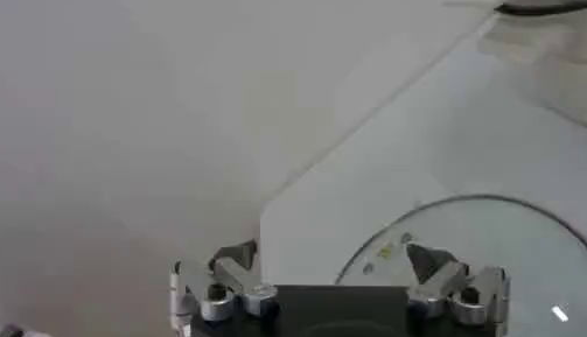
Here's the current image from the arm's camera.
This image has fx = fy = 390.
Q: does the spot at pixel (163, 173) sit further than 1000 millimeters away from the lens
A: no
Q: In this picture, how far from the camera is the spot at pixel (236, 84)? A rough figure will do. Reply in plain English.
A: About 651 millimeters.
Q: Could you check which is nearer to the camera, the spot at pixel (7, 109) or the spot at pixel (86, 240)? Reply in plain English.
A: The nearer one is the spot at pixel (7, 109).
